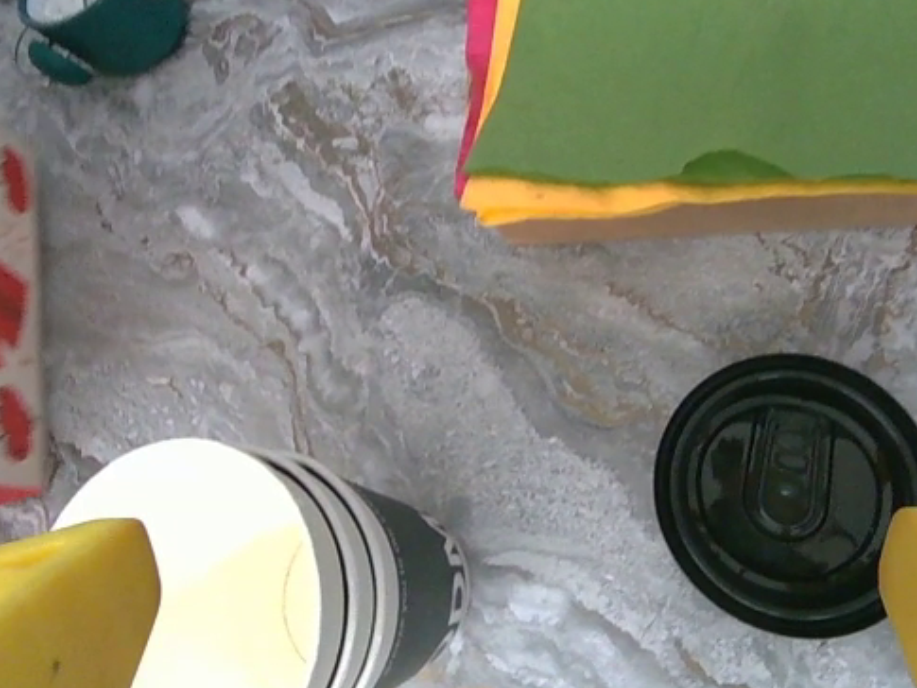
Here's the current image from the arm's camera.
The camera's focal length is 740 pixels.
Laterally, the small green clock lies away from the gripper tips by 9.3 inches left.
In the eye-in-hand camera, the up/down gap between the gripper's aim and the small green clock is 1.3 inches up.
